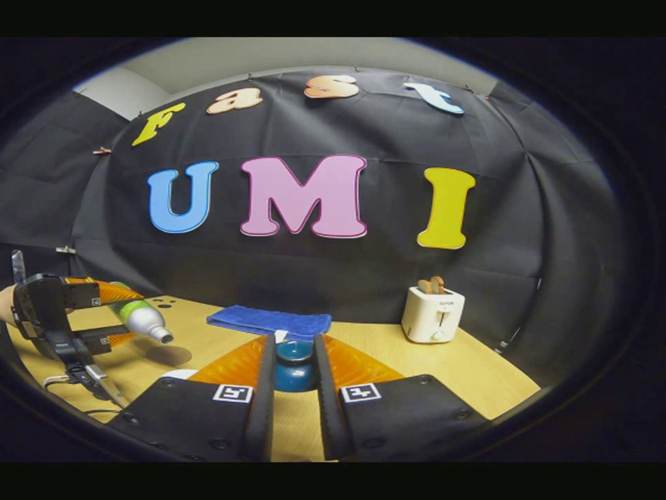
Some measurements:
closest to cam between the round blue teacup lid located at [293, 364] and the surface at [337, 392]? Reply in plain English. The surface at [337, 392] sits closer.
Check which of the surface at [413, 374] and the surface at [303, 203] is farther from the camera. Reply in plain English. The farther one is the surface at [303, 203].
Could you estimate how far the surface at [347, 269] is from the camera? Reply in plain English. Somewhere near 58.2 cm.
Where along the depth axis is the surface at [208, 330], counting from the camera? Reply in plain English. It's 45.3 cm away.
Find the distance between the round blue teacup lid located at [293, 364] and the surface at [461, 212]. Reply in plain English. It comes to 62.4 cm.
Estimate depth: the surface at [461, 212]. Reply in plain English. The surface at [461, 212] sits about 52.0 cm away.
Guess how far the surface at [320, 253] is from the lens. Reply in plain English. The depth is 58.0 cm.
